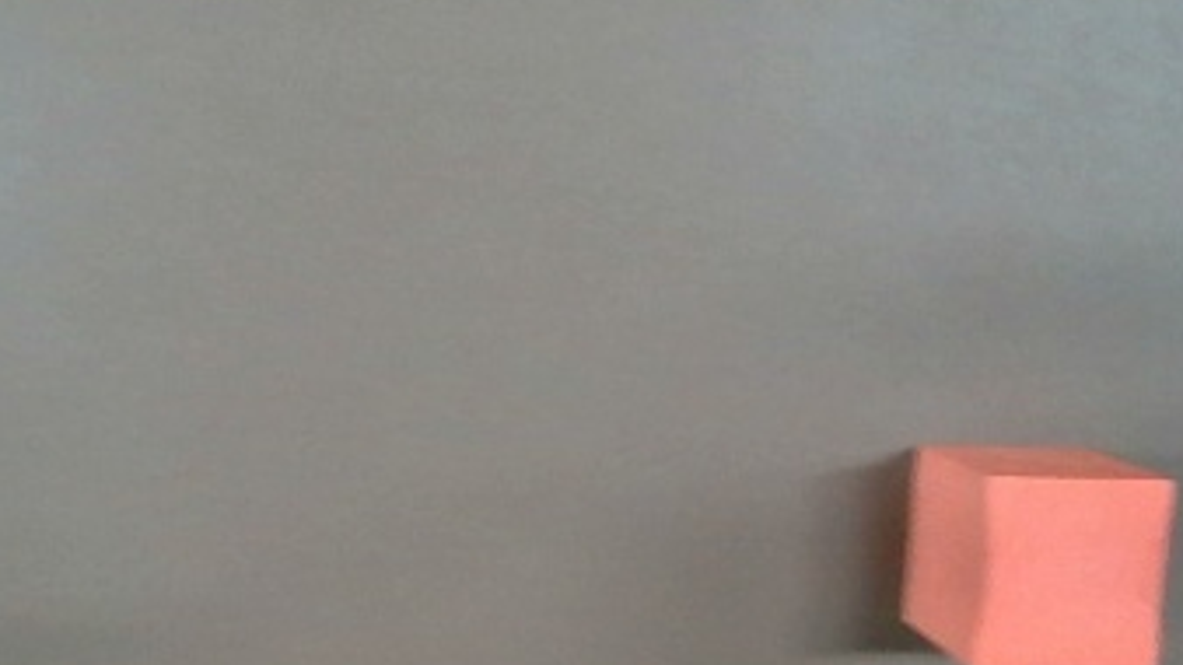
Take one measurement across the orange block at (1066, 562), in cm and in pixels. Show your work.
True size ≈ 8.0 cm
Endpoints: (907, 553), (1162, 569)
Apparent size = √((1162 - 907)² + (569 - 553)²) = 256 px
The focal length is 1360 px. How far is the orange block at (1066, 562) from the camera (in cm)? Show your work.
Distance from the camera = focal length · true size / apparent size = 1360 · 8.0 / 256 = 42.5 cm
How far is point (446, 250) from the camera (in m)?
0.447
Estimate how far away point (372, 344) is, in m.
0.452
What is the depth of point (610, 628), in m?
0.471
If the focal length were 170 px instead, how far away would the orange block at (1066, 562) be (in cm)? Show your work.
Distance from the camera = focal length · true size / apparent size = 170 · 8.0 / 256 = 5.3 cm
